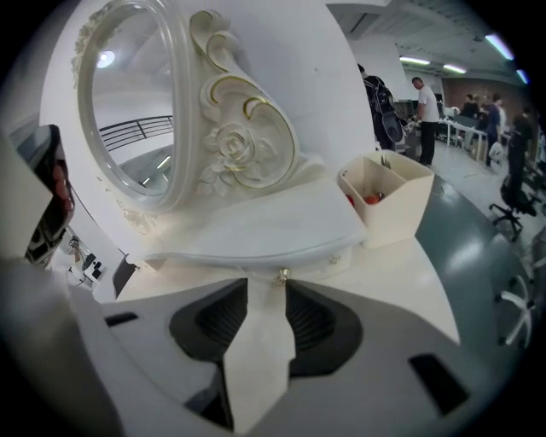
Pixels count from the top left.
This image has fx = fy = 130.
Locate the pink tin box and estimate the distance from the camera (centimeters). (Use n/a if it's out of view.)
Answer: n/a
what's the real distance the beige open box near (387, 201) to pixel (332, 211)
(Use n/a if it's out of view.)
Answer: 7.0 centimeters
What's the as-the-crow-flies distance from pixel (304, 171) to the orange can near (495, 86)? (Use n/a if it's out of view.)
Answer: n/a
